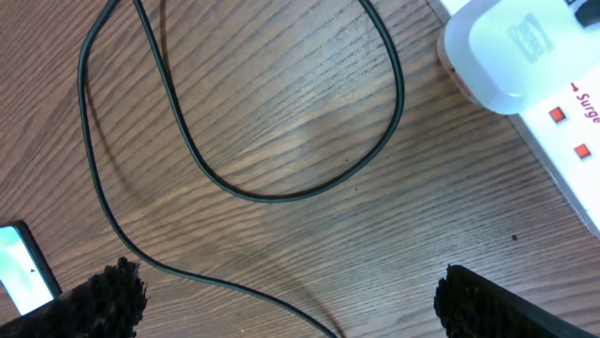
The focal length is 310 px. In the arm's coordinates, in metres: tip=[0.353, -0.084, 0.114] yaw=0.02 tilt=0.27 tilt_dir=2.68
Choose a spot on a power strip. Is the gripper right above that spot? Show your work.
Power strip: pixel (557, 127)
Spot straight below the gripper: (341, 167)
Error right in the picture: about 0.107 m
Error up in the picture: about 0.036 m
Picture right, in the arm's axes = (cos(yaw), sin(yaw)) = (cos(0.02), sin(0.02)) = (1.000, 0.020)
Picture up, in the arm's axes = (-sin(yaw), cos(yaw)) = (-0.020, 1.000)
Move = error right * picture right + error up * picture up = 0.107 * (1.000, 0.020) + 0.036 * (-0.020, 1.000) = (0.106, 0.038) m
Goal = tip + move = (0.353, -0.084) + (0.106, 0.038) = (0.459, -0.046) m
Length of the move = sqrt(0.106^2 + 0.038^2) = 0.113 m
Lined up (within 0.02 m)? 0.113 >= 0.02, so no
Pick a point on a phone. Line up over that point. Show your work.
Phone: pixel (28, 280)
Spot straight below the gripper: (341, 167)
Error right in the picture: about -0.332 m
Error up in the picture: about -0.154 m
Picture right, in the arm's axes = (cos(yaw), sin(yaw)) = (cos(0.02), sin(0.02)) = (1.000, 0.020)
Picture up, in the arm's axes = (-sin(yaw), cos(yaw)) = (-0.020, 1.000)
Move = error right * picture right + error up * picture up = -0.332 * (1.000, 0.020) + (-0.154) * (-0.020, 1.000) = (-0.329, -0.161) m
Goal = tip + move = (0.353, -0.084) + (-0.329, -0.161) = (0.024, -0.245) m
Length of the move = sqrt((-0.329)^2 + (-0.161)^2) = 0.366 m
Lined up to begin with (within 0.02 m)? 0.366 >= 0.02, so no
